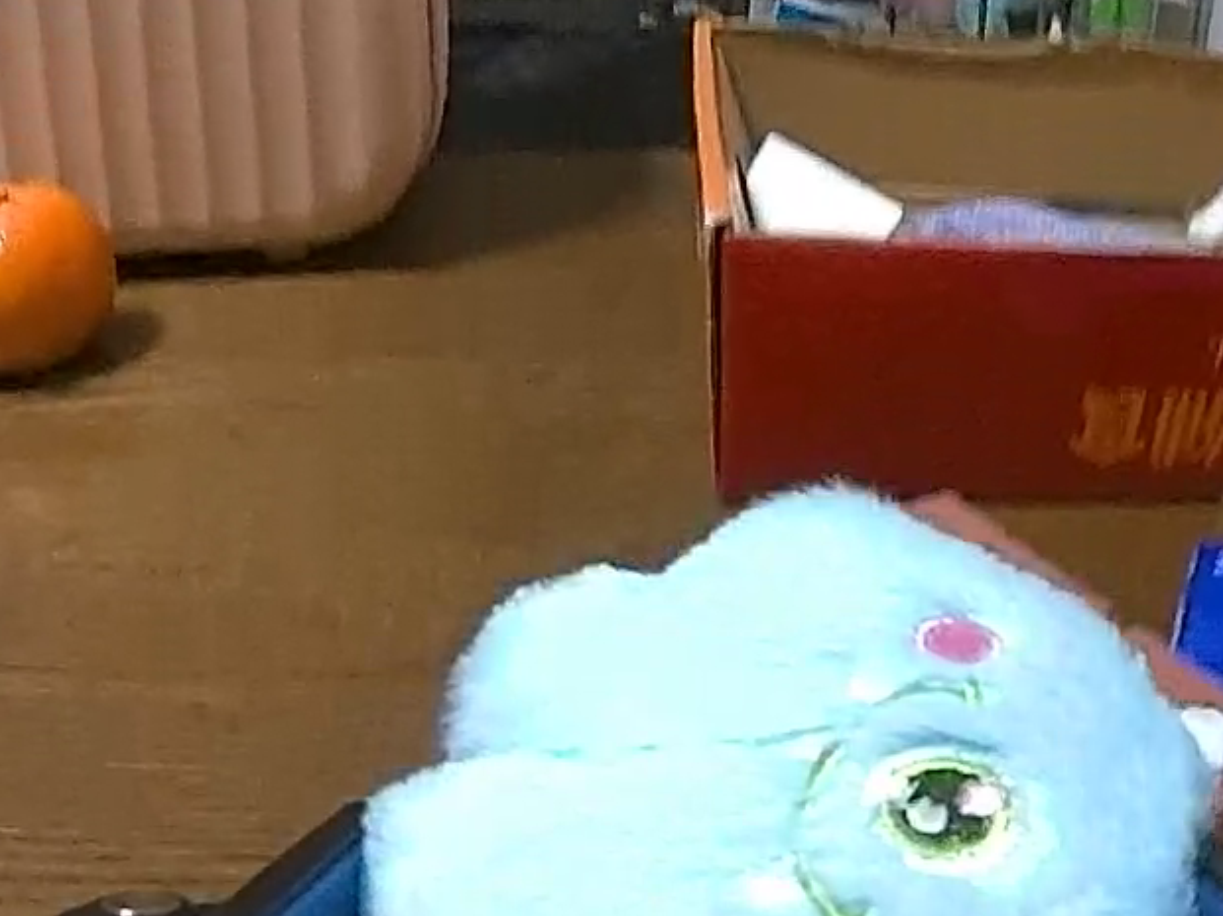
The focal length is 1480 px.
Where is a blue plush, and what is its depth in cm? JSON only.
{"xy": [778, 901], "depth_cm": 11.4}
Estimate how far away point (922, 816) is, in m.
0.12
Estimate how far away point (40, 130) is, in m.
0.44
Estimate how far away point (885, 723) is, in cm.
12.7
